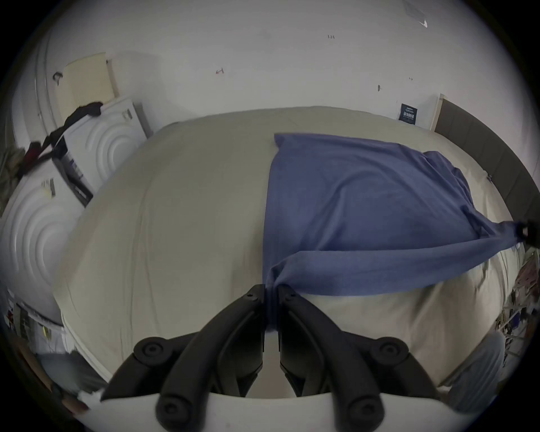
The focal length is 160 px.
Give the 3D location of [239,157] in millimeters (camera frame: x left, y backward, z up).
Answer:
(75, -367, 144)

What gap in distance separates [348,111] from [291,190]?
80.0 centimetres

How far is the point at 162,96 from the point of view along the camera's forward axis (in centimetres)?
70.0

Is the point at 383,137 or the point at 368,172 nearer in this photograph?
the point at 368,172

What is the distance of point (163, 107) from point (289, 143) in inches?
41.31

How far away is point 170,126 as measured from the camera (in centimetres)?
75.7

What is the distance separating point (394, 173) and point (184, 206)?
1.369 ft

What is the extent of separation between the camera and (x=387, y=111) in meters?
0.742

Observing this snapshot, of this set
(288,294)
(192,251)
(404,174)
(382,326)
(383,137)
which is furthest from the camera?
(383,137)

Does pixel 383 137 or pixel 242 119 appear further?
pixel 242 119

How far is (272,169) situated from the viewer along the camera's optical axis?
0.300 meters

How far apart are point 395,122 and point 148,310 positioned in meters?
1.202

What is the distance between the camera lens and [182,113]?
2.694ft

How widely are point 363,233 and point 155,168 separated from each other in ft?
1.813

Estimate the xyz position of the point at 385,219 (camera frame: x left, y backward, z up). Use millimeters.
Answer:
(-172, -199, -4)

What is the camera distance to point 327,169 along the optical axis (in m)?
0.273

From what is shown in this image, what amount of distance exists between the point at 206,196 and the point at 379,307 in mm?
328

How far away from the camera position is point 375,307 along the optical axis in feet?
0.471

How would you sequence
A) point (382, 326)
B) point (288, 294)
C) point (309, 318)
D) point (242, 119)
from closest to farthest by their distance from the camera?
point (309, 318), point (288, 294), point (382, 326), point (242, 119)

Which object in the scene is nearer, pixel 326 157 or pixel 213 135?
pixel 326 157

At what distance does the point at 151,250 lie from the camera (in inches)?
8.59

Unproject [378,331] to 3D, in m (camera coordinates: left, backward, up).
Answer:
(-0.126, -0.124, -0.133)

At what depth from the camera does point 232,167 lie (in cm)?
34.3
